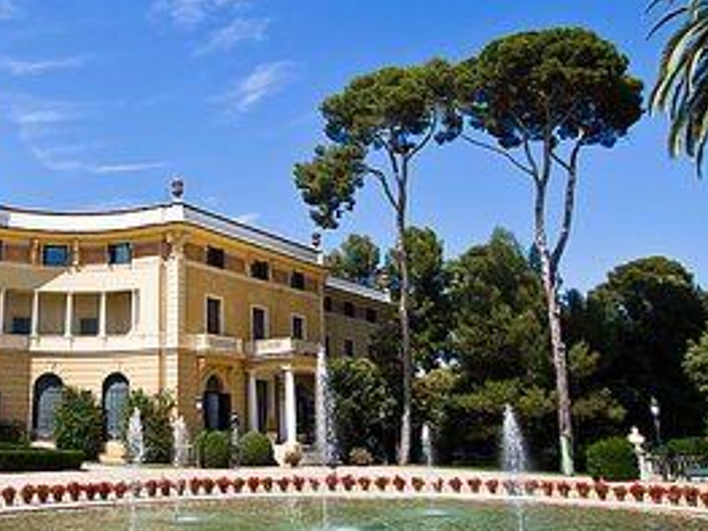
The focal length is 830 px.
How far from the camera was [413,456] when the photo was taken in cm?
4075

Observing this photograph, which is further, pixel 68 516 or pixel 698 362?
pixel 698 362

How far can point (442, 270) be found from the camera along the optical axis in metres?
45.9

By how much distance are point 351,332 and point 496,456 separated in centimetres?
1374

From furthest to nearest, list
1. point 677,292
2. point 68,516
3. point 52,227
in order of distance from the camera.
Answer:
point 677,292
point 52,227
point 68,516

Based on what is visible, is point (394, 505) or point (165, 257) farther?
point (165, 257)

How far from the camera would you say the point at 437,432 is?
3910 cm

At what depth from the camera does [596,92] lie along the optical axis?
32990 mm

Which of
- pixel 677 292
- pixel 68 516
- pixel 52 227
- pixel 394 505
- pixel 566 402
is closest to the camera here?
pixel 68 516

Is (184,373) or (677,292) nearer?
(184,373)

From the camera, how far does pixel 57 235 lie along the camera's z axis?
124 ft

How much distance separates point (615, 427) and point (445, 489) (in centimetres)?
1421

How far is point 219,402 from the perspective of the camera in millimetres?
39129

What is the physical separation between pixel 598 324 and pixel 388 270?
1763 cm

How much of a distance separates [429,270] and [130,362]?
16904 millimetres

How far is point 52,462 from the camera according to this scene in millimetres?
28309

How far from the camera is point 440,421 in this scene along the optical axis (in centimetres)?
3865

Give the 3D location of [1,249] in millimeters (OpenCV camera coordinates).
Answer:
(-16424, -660, 36476)

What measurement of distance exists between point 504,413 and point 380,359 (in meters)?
7.90

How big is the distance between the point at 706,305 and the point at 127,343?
2969 cm

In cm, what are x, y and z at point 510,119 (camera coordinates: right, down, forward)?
(604, -597, 3509)

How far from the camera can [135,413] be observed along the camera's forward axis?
33.9 meters

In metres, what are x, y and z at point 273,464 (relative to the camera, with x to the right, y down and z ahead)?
(-3.52, 8.11, 35.04)
